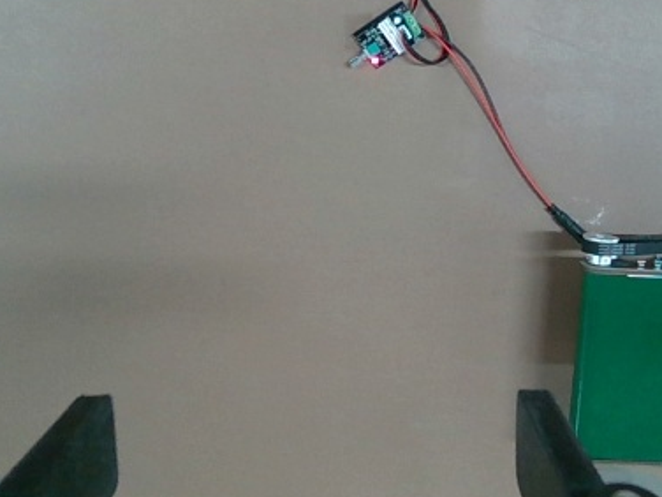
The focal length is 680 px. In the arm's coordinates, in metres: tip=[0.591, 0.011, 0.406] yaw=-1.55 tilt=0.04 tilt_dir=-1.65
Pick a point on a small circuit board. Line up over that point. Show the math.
Small circuit board: at (389, 32)
Spot straight below the gripper: (332, 179)
Error right in the image ~ 0.051 m
Error up in the image ~ 0.121 m
Image right, in the arm's axes = (cos(yaw), sin(yaw)) = (cos(-1.55), sin(-1.55)) = (0.021, -1.000)
Image up, in the arm's axes = (-sin(yaw), cos(yaw)) = (1.000, 0.021)
Move = error right * image right + error up * image up = 0.051 * (0.021, -1.000) + 0.121 * (1.000, 0.021) = (0.122, -0.048) m
Target = tip + move = (0.591, 0.011) + (0.122, -0.048) = (0.713, -0.037) m
Distance to move = sqrt(0.122**2 + (-0.048)**2) = 0.131 m
Lined up to begin with (within 0.02 m)? 0.131 >= 0.02, so no
